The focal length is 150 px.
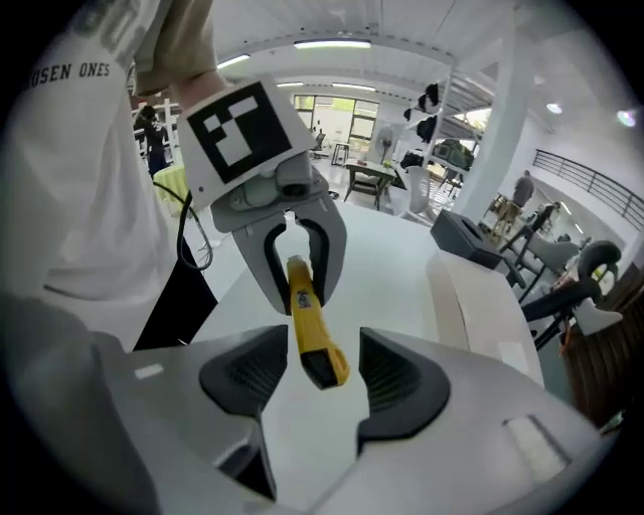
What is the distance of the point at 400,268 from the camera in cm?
31.8

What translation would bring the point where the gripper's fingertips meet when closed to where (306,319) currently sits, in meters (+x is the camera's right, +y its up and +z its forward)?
(-0.011, -0.009, 0.026)

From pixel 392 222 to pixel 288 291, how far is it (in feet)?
1.42

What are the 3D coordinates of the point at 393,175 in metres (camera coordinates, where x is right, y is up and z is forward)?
(0.824, 0.937, 1.630)

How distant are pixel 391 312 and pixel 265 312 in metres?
0.21

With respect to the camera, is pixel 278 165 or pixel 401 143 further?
pixel 401 143

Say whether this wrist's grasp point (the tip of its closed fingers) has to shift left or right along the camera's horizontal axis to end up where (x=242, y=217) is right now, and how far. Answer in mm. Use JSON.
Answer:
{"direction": "left", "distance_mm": 70}

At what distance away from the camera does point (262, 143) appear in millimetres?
95

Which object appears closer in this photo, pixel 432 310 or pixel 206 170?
pixel 206 170

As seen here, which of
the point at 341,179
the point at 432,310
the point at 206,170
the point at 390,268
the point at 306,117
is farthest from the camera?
the point at 306,117

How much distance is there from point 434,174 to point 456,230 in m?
6.64

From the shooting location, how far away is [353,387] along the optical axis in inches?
5.92

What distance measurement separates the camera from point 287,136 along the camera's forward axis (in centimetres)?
9.9

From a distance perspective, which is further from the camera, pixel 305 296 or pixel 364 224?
pixel 364 224

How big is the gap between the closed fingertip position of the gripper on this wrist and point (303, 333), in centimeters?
2.9

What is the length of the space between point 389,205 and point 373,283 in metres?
2.64

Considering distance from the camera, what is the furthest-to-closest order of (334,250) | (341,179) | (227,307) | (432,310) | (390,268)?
(341,179) → (390,268) → (432,310) → (227,307) → (334,250)

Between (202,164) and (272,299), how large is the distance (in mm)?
136

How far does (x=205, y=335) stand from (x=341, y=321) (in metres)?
0.20

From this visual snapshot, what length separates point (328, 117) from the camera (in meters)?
4.79

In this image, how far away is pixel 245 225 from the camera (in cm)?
12.9

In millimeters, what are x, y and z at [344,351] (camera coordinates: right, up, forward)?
(25, -135, 184)

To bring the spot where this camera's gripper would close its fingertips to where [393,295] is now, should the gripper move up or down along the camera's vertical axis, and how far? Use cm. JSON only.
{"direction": "down", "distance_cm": 2.7}

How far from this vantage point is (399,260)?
337mm

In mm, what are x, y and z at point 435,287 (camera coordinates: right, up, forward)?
(223, -71, 266)

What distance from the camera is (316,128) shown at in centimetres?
514.6

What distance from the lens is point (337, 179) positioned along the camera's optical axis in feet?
11.46
